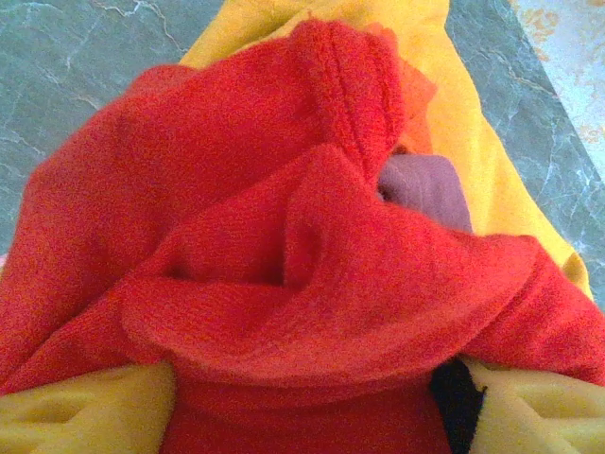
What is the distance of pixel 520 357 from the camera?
0.068 meters

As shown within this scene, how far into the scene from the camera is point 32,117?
0.420ft

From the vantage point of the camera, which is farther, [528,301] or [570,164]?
[570,164]

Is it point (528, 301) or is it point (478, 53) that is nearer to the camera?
point (528, 301)

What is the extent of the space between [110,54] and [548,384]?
0.159 metres

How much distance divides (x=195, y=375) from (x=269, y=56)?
0.064 m

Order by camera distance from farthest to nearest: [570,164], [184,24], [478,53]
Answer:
1. [570,164]
2. [478,53]
3. [184,24]

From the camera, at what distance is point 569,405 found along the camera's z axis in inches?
2.59

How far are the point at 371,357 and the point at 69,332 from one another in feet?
0.175

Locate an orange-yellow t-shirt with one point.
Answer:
[474, 123]

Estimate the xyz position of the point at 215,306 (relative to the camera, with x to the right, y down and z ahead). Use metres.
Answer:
(-0.014, 0.013, 0.061)

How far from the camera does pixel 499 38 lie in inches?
7.17

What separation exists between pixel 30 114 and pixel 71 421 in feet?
0.368

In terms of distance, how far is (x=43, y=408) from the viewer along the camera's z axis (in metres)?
0.068

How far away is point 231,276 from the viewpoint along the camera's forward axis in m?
0.065

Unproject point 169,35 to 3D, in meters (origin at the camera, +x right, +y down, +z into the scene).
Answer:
(-0.047, -0.071, 0.136)

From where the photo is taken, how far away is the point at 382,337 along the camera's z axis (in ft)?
0.200

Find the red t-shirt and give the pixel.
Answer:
(284, 236)

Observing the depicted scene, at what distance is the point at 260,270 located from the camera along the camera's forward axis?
0.216 ft
